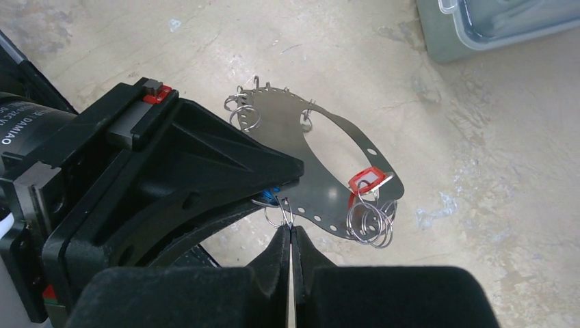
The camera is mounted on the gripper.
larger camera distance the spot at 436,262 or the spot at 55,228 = spot at 436,262
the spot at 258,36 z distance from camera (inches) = 15
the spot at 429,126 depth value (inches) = 15
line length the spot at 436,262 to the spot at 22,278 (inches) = 16
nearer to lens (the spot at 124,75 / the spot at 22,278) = spot at 22,278
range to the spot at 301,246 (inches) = 4
